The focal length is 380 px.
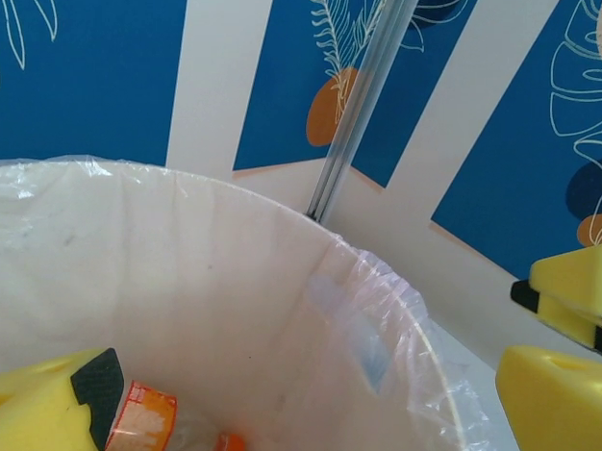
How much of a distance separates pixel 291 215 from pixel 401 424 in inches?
5.26

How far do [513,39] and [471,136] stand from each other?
0.152 meters

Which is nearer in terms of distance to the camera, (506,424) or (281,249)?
(281,249)

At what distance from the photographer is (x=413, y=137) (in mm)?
710

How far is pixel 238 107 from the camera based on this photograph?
565mm

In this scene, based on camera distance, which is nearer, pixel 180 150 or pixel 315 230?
pixel 315 230

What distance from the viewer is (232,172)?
0.636 meters

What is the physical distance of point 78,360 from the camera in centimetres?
8.4

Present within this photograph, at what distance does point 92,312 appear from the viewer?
269mm

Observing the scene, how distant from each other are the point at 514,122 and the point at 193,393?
59.5 cm

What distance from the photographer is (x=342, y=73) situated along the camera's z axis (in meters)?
0.687

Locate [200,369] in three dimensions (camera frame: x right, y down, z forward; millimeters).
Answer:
(-85, 122, 320)

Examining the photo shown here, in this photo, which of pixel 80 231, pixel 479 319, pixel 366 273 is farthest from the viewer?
pixel 479 319

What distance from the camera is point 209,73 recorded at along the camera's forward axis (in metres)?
0.496

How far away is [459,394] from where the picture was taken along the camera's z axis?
0.514 feet

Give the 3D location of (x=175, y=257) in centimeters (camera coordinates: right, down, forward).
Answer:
(-9.0, 2.3, 27.2)

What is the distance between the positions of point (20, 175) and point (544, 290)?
0.283 meters

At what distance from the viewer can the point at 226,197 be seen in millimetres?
252

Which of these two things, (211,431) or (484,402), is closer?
(211,431)

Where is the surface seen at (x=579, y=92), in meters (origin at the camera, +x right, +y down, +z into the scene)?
(0.397, -0.189, 0.533)

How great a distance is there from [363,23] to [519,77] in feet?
0.881

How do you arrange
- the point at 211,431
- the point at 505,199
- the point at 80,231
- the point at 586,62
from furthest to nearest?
the point at 505,199 → the point at 586,62 → the point at 211,431 → the point at 80,231

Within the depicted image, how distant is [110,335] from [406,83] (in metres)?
0.638
